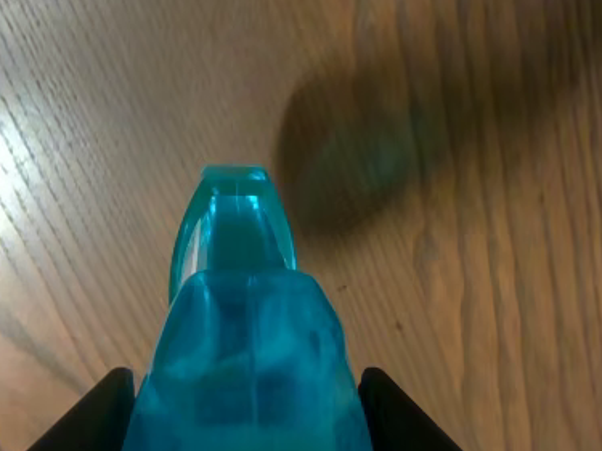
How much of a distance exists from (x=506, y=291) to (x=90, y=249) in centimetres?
20.8

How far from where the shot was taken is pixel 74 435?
6.7cm

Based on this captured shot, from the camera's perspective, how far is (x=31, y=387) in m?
0.271

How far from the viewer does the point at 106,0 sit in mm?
198

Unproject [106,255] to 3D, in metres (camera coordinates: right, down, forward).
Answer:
(-0.094, 0.015, 0.244)

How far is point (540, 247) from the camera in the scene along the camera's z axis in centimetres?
26.8

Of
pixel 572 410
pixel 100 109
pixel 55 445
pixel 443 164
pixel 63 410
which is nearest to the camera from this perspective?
pixel 55 445

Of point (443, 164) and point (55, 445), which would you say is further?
point (443, 164)

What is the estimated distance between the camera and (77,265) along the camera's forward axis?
24.4 cm

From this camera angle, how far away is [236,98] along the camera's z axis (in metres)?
0.221

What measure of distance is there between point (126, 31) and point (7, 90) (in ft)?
0.190

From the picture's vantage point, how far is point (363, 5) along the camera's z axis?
21.2 cm

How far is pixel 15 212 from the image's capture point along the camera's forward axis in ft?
0.753

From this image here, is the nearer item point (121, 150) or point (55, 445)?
point (55, 445)

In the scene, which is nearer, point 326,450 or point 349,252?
point 326,450

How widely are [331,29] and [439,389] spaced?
0.200 metres

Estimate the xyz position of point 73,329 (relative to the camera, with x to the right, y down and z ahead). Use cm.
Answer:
(-11.8, 5.4, 25.9)

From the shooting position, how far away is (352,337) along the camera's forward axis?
279 millimetres

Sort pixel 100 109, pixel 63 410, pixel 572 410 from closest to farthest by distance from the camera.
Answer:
pixel 100 109, pixel 63 410, pixel 572 410

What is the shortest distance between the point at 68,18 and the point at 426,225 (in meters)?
0.183

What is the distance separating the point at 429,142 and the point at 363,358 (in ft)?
0.393

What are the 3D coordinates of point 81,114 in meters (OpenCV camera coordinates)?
(-0.095, -0.048, 0.215)

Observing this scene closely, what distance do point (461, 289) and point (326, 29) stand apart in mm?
145
